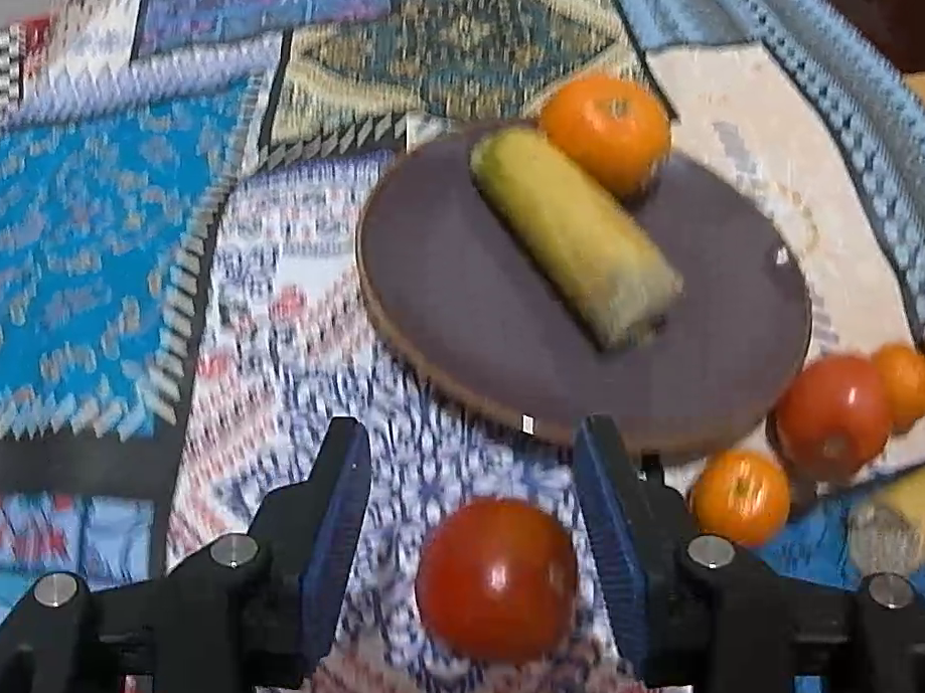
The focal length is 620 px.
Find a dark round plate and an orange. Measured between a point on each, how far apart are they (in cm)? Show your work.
Dark round plate: at (474, 283), depth ≈ 24.8 cm
Orange: at (604, 130), depth ≈ 26.9 cm
Offset in the image plane ≈ 9.0 cm
Depth offset = 26.9 - 24.8 = 2.1 cm
Distance = sqrt(offset in the image plane^2 + depth offset^2) = sqrt(9.0^2 + 2.1^2) = 9.2 cm
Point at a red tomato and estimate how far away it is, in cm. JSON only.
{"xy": [495, 579], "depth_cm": 14.0}
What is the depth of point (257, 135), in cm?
32.5
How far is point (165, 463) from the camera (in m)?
0.19
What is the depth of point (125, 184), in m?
0.30
